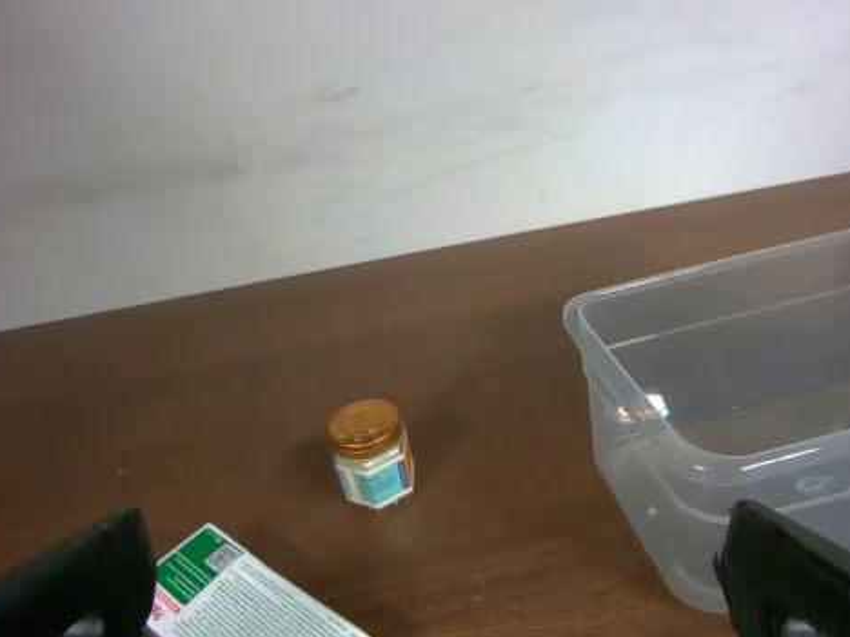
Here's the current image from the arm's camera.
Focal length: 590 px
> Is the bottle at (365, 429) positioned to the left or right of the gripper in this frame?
left
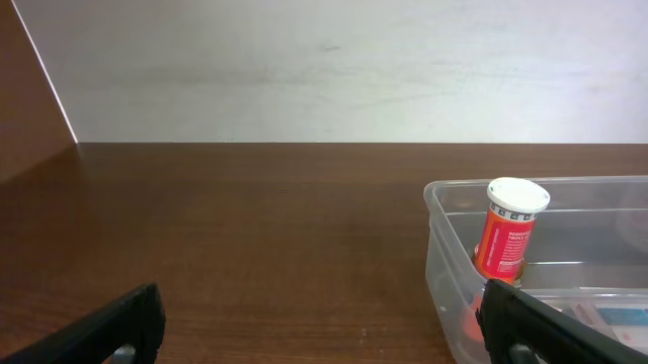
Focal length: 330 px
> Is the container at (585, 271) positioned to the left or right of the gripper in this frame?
right
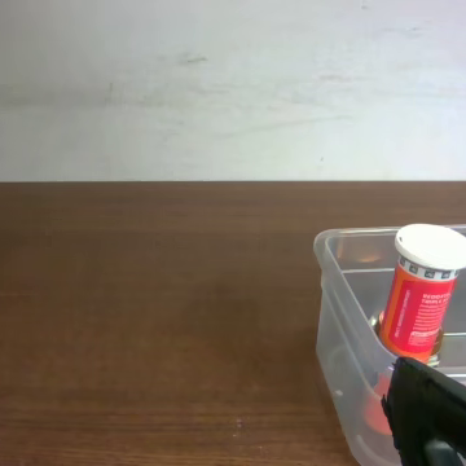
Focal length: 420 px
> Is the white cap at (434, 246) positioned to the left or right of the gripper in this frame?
right
